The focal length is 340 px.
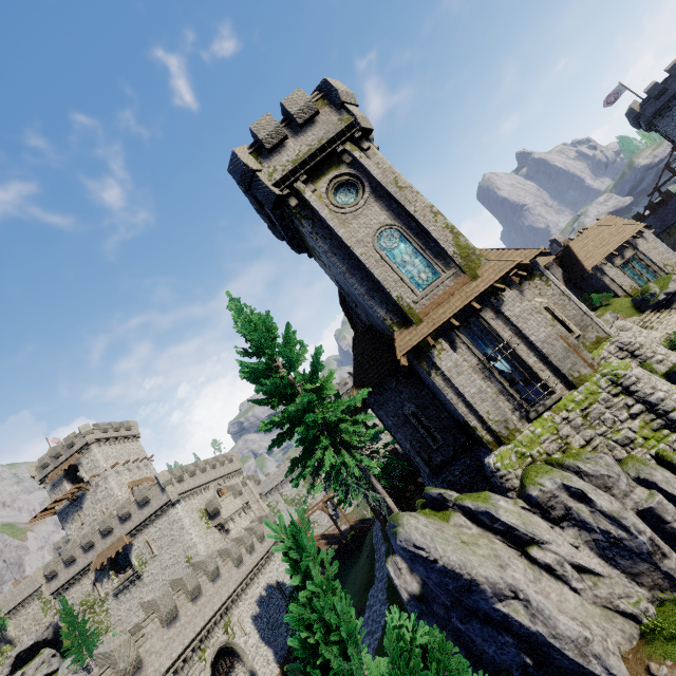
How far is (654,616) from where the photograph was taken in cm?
993

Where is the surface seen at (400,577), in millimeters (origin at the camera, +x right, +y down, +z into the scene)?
(3437, 13083, 18484)

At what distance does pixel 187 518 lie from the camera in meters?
43.0

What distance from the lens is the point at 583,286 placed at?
34906 millimetres

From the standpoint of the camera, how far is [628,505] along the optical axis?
38.2ft

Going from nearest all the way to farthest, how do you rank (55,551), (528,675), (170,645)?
(528,675)
(170,645)
(55,551)

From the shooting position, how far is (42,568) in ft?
142

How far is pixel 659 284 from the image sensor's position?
2741 cm

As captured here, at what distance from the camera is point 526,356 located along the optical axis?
49.3 feet

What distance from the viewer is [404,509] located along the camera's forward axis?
24.4 metres

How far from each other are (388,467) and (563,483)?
360 inches

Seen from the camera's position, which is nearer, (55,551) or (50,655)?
(50,655)

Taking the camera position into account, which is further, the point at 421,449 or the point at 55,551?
the point at 55,551

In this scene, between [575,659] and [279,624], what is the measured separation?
32238 mm

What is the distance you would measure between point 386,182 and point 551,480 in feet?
49.0

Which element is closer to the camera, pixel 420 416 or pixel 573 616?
pixel 573 616

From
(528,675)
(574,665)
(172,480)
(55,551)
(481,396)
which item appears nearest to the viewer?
(574,665)

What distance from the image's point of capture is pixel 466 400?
49.3ft

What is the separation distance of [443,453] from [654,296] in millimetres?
23980

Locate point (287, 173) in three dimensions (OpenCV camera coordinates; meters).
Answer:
(-2.68, -8.78, 18.06)

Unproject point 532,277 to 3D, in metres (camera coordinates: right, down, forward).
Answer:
(10.70, -3.34, 18.56)

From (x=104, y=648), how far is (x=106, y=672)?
121 cm

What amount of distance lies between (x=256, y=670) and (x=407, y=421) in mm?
25559
